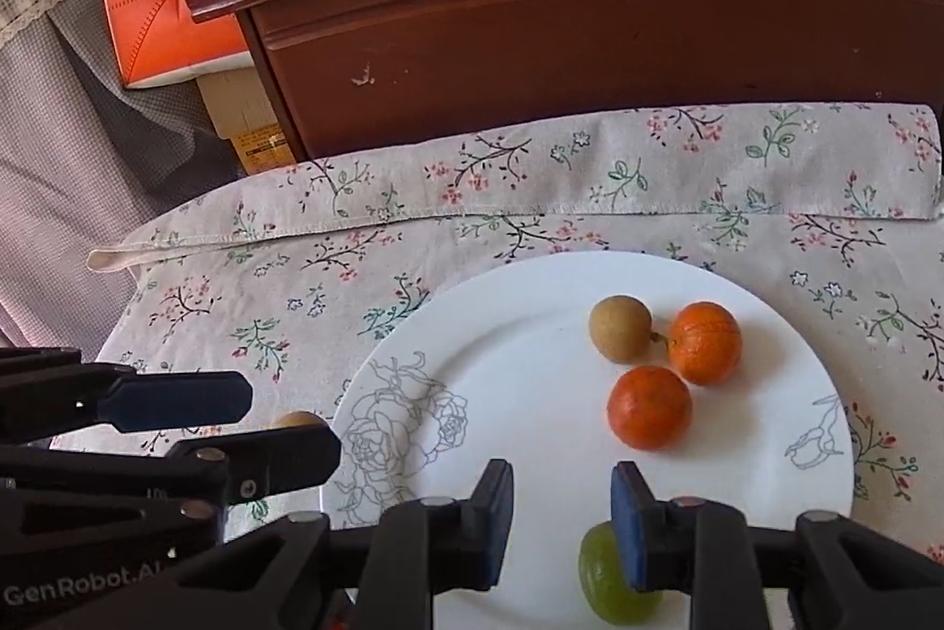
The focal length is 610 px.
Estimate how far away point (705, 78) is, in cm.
32.2
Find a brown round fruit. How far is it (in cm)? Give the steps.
Pixel: (620, 328)
Edges: (620, 295), (620, 364)
Span in the image = 364 - 295 = 69 px
True span ≈ 2.8 cm
Depth = focal length * true span / span in the image = 610 * 2.8 / 69 = 24.8 cm
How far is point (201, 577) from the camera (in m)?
0.067
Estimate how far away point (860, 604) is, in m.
0.061
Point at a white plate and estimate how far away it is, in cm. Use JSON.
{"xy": [532, 387], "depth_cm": 25.5}
